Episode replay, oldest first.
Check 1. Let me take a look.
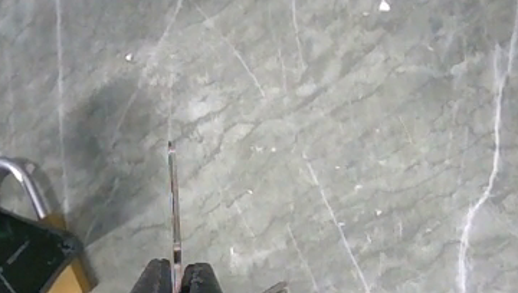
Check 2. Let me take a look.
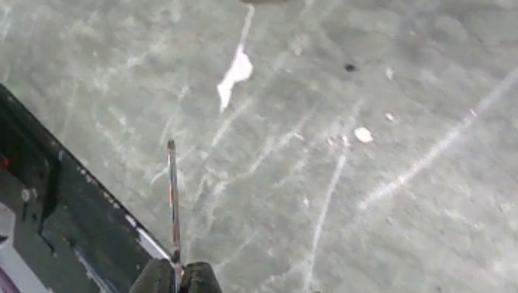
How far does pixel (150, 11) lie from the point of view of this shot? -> 36.9 cm
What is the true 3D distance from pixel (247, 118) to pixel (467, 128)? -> 11.6 cm
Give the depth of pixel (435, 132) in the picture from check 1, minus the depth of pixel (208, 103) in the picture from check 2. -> -7.7 cm
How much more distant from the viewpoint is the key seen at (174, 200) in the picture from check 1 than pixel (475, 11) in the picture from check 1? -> 6.1 cm
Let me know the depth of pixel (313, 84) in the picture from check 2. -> 29.4 cm
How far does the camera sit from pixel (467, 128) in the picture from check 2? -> 24.6 cm
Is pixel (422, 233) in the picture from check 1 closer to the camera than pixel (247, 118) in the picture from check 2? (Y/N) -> Y
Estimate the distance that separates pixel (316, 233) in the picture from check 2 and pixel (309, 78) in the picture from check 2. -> 7.4 cm
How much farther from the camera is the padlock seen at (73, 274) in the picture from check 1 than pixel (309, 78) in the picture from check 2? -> 5.1 cm
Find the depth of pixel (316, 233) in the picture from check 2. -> 30.1 cm
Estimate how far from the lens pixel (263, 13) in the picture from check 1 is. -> 29.8 cm
